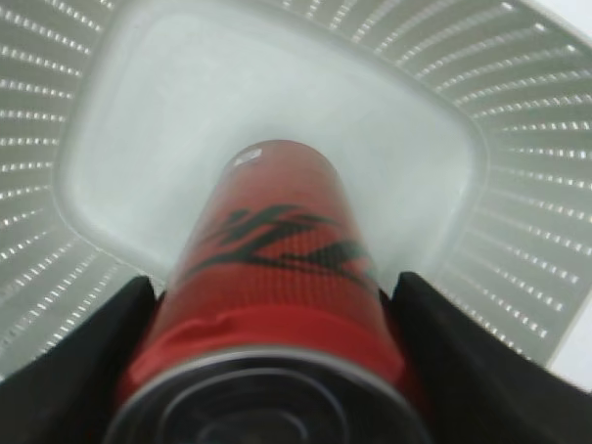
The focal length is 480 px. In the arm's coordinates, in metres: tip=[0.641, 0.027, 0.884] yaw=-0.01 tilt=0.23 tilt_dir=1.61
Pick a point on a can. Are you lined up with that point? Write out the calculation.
Can: pixel (284, 251)
Going straight down, the gripper lands at: (276, 314)
Offset right in the image ≈ 0.002 m
Offset up in the image ≈ 0.025 m
Image right, in the arm's axes = (cos(yaw), sin(yaw)) = (cos(-0.01), sin(-0.01)) = (1.000, -0.010)
Image up, in the arm's axes = (-sin(yaw), cos(yaw)) = (0.010, 1.000)
Move = offset right × image right + offset up × image up = 0.002 × (1.000, -0.010) + 0.025 × (0.010, 1.000) = (0.002, 0.025) m
New position = tip + move = (0.641, 0.027) + (0.002, 0.025) = (0.643, 0.052) m
Distance to move = √(0.002² + 0.025²) = 0.025 m
Lined up (within 0.02 m)? 0.025 ≥ 0.02, so no
